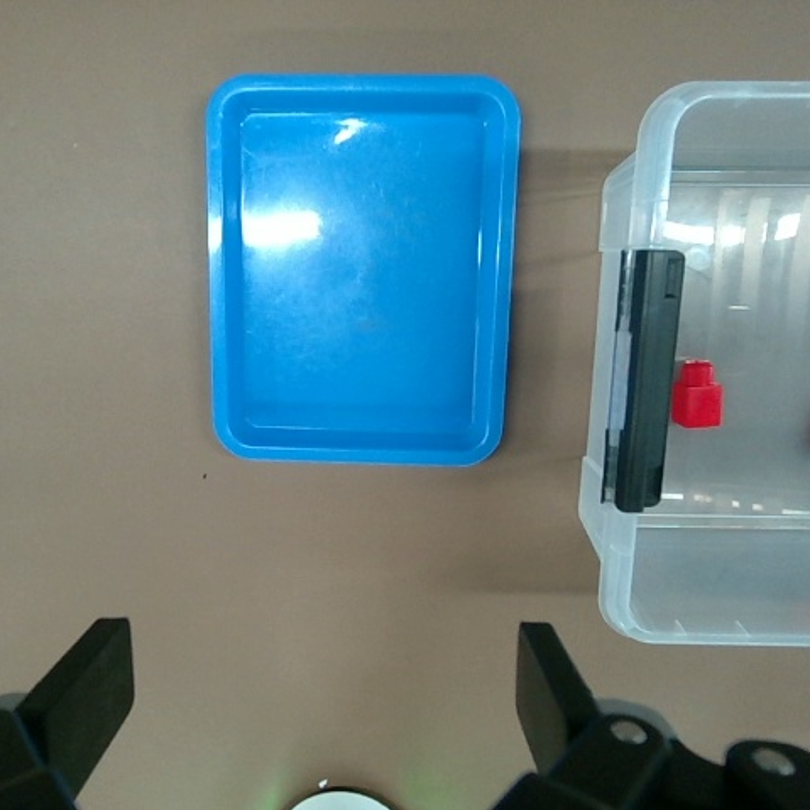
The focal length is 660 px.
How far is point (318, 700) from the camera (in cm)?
68.7
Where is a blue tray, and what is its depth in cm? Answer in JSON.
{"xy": [362, 190], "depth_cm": 57.9}
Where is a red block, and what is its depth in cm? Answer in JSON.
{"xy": [695, 393], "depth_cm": 56.6}
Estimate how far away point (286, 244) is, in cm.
59.1
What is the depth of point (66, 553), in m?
0.661
